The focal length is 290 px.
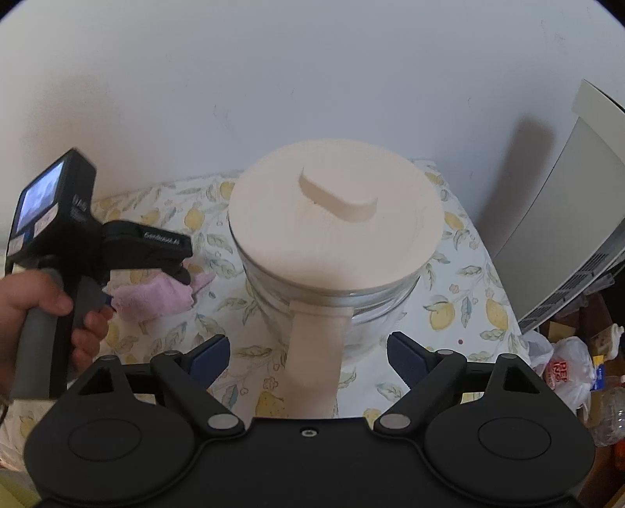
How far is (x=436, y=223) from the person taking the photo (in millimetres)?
198

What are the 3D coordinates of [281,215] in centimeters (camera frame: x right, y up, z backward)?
(-1.9, 3.6, -19.4)

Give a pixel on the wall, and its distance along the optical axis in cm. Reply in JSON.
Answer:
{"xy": [273, 78], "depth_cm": 39.1}

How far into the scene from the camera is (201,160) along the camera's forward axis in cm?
50.4

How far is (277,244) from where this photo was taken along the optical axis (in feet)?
0.606

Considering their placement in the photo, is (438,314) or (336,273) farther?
(438,314)

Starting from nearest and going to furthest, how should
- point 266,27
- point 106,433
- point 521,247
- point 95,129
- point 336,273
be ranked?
1. point 106,433
2. point 336,273
3. point 266,27
4. point 95,129
5. point 521,247

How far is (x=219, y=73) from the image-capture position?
1.208ft

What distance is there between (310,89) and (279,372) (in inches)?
16.70

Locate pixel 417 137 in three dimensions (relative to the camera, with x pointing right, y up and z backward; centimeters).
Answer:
(21.2, 25.8, -50.1)

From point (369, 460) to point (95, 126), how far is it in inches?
24.01

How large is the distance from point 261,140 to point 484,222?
633 millimetres

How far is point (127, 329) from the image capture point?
33.4 centimetres

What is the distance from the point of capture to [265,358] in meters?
0.316

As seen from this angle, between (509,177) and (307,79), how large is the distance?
1.787 ft

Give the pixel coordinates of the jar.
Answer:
(374, 308)

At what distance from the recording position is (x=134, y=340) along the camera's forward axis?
324 millimetres

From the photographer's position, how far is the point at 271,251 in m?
0.182

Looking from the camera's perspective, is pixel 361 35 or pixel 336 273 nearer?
pixel 336 273
